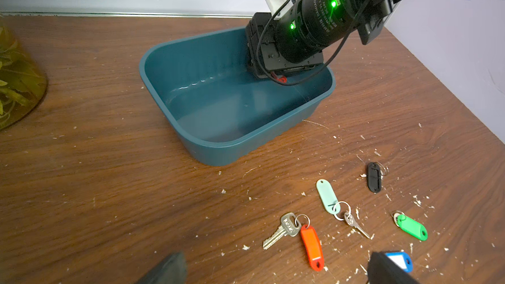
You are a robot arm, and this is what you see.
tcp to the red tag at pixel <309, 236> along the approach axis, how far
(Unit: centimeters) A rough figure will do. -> 10 cm from the fingertips.
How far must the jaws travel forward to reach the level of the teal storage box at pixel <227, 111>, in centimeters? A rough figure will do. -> 23 cm along the approach axis.
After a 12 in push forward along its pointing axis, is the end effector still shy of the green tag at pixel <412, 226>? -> no
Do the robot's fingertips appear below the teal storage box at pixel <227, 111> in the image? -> Yes.
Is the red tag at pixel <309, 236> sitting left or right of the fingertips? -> I'd say right.
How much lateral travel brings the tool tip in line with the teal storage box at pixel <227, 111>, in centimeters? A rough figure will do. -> Approximately 7 cm left.
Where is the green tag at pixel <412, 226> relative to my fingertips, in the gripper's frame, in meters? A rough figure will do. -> Shift 0.20 m right, 0.13 m down and 0.14 m forward.
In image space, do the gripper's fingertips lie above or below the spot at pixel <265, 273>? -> In the photo, the gripper's fingertips are above the spot at pixel <265, 273>.
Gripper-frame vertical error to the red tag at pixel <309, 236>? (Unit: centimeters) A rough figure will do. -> In gripper coordinates, the vertical correction needed to align with the red tag at pixel <309, 236> is 10 cm down.
